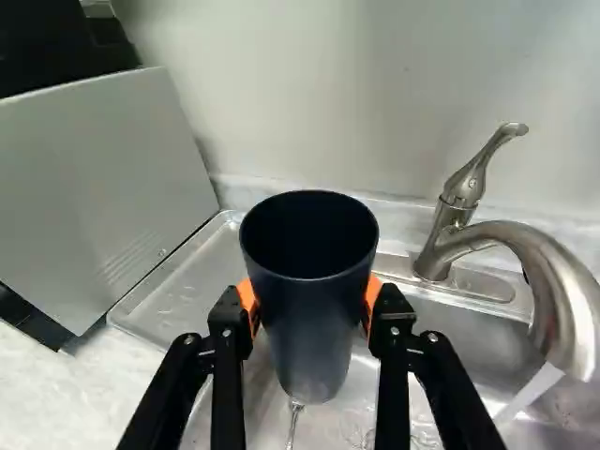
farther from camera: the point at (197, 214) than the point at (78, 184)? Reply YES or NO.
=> YES
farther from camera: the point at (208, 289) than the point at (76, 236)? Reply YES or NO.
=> YES
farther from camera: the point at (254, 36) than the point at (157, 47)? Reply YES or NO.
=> NO
